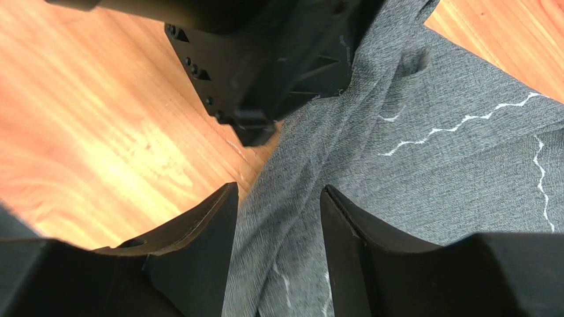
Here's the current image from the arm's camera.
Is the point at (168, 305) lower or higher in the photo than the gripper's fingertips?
lower
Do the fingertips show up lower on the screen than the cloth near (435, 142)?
yes
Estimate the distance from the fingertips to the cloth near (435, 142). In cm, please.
12.4
